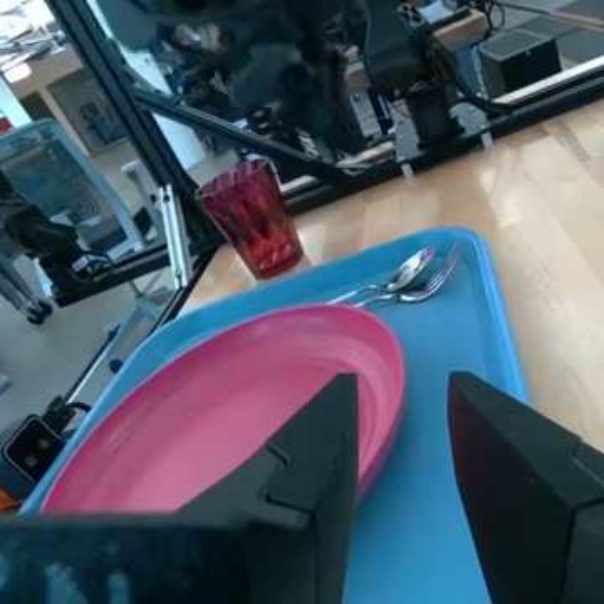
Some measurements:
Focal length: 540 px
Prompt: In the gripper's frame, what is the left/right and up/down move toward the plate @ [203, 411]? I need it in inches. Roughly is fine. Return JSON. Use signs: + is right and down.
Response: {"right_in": -5, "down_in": 7}

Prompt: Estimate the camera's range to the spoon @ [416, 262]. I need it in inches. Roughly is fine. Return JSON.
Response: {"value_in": 19}

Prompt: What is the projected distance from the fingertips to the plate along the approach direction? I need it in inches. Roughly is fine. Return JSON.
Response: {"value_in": 10}

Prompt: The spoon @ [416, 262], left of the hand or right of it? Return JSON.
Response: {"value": "right"}

